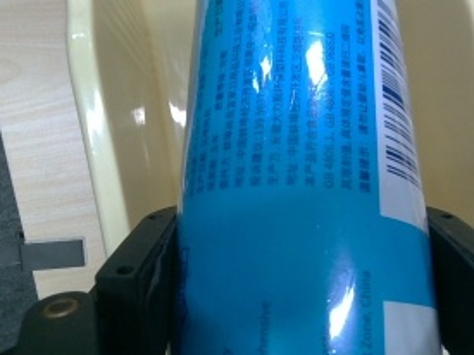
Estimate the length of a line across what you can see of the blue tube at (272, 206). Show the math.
Physical size: about 5.2 cm
Edge pixels: (181, 206), (423, 206)
Size in pixels = 423 - 181 = 242 px
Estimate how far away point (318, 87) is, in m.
0.075
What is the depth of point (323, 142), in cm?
7.2
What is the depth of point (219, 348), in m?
0.067
